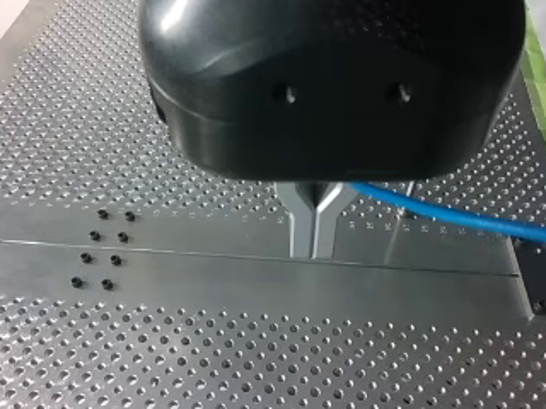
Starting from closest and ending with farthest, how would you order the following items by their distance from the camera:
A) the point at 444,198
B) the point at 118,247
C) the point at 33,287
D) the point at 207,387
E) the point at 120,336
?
the point at 207,387 < the point at 120,336 < the point at 33,287 < the point at 118,247 < the point at 444,198

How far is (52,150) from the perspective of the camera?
0.647 m

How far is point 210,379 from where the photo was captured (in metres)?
0.452

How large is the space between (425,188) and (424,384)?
0.245 metres

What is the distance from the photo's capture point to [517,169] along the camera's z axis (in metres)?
0.639

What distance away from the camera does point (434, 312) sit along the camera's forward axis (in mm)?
502

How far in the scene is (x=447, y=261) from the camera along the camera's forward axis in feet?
1.786

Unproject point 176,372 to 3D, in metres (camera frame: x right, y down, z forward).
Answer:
(-0.085, 0.149, 0.456)

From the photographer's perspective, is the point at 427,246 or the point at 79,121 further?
the point at 79,121

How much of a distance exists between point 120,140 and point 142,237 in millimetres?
167

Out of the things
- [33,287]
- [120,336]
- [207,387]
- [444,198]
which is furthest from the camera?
[444,198]

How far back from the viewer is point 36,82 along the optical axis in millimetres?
740

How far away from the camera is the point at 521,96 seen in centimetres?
74.0

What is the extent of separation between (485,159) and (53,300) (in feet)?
1.713

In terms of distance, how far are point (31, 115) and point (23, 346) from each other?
0.346 meters

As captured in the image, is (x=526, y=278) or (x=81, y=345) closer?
(x=81, y=345)

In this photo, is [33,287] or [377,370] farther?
[33,287]

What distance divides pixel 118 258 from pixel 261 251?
14.8cm

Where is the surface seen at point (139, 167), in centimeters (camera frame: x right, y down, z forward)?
(-16.2, -4.4, 63.0)

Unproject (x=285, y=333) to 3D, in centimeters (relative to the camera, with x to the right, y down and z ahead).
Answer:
(1.2, 12.1, 48.3)

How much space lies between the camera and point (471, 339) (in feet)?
1.585

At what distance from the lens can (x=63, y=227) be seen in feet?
1.849

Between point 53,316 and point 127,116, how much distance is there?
0.302 meters
